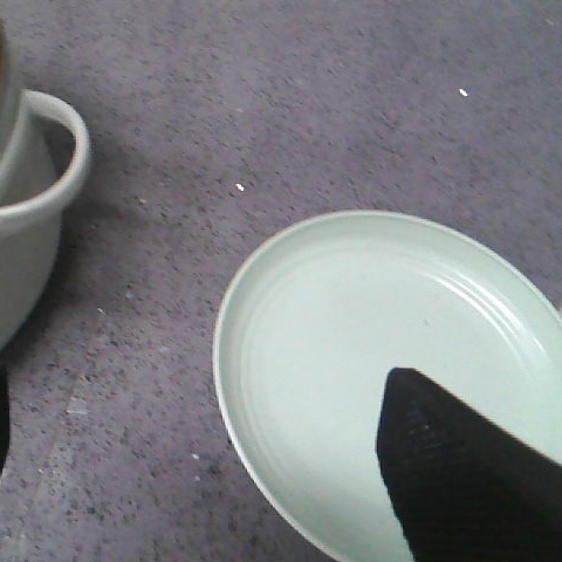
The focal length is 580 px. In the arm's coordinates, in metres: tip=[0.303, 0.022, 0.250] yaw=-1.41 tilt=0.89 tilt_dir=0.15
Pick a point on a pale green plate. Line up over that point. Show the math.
Pale green plate: pixel (355, 295)
Spot straight below the gripper: (191, 519)
Gap right in the picture ≈ 0.093 m
Gap up in the picture ≈ 0.122 m
Picture right, in the arm's axes = (cos(yaw), sin(yaw)) = (cos(-1.41), sin(-1.41)) = (0.160, -0.987)
Picture up, in the arm's axes = (-sin(yaw), cos(yaw)) = (0.987, 0.160)
Move = gap right * picture right + gap up * picture up = 0.093 * (0.160, -0.987) + 0.122 * (0.987, 0.160) = (0.135, -0.072) m
New position = tip + move = (0.303, 0.022) + (0.135, -0.072) = (0.438, -0.050) m
Distance to move = sqrt(0.135^2 + (-0.072)^2) = 0.153 m
Already lined up (within 0.02 m)? 0.153 >= 0.02, so no
